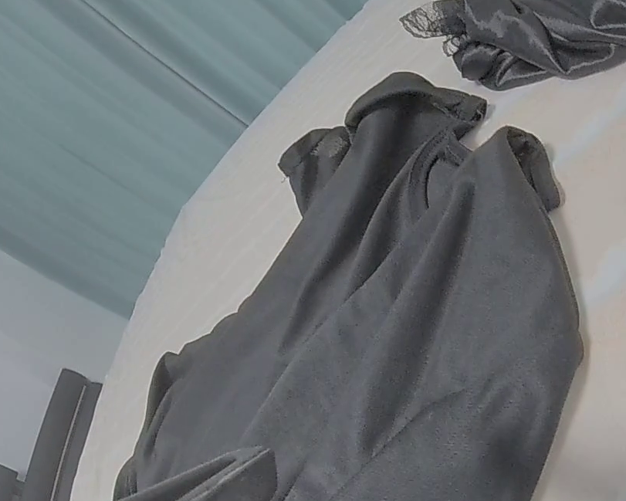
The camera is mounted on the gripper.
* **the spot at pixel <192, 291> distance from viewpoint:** 65.2 cm
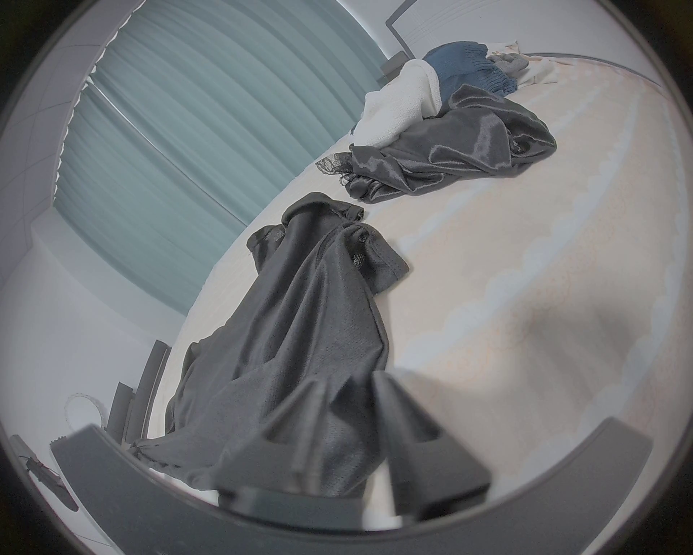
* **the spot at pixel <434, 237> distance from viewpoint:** 12.4 cm
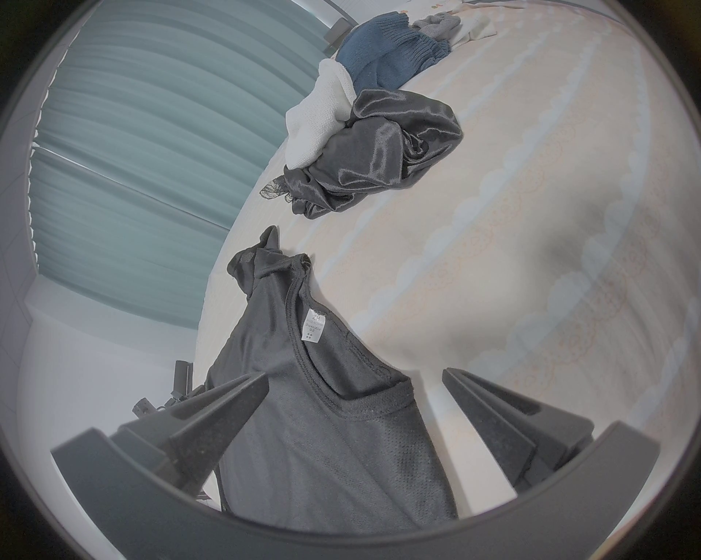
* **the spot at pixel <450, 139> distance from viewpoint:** 11.7 cm
